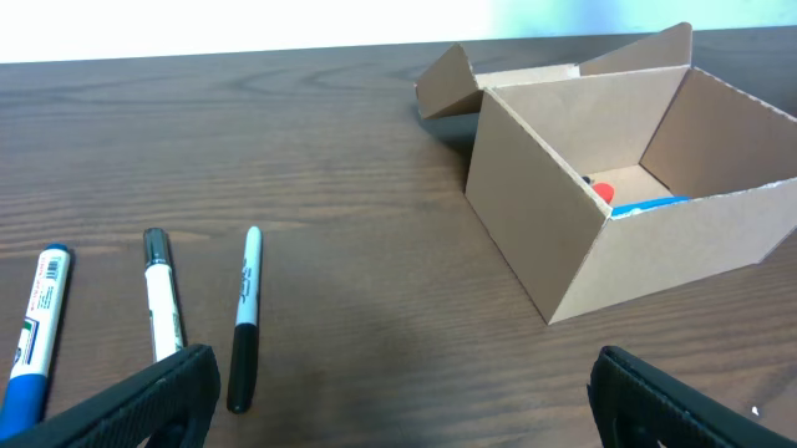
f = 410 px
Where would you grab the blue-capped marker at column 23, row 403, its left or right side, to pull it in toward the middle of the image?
right

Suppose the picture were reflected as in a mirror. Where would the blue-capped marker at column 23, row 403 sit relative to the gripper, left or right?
right

